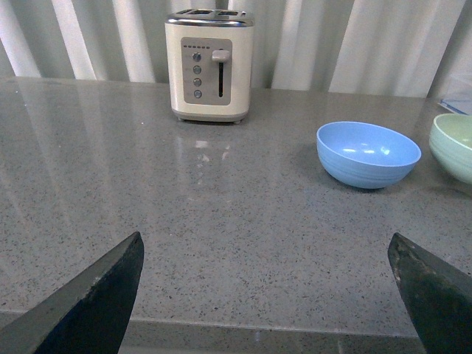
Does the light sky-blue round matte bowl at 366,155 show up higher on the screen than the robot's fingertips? yes
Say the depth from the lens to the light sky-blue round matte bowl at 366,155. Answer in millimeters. 441
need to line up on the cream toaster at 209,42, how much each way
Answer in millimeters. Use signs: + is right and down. (-51, -28)
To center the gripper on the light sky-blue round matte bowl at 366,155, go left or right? right
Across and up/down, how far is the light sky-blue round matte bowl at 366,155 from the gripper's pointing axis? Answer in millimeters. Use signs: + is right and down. (188, 117)
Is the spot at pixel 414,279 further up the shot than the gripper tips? no
